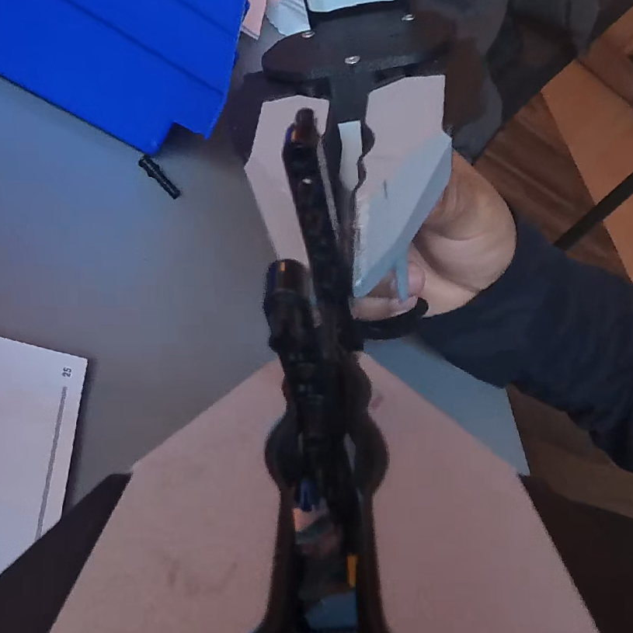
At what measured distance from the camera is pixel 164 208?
32.3cm

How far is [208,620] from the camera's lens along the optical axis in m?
0.07

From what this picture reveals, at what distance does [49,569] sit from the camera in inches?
2.99

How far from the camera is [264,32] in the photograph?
0.54 m

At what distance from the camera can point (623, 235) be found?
3656 mm

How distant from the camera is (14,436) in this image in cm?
20.1
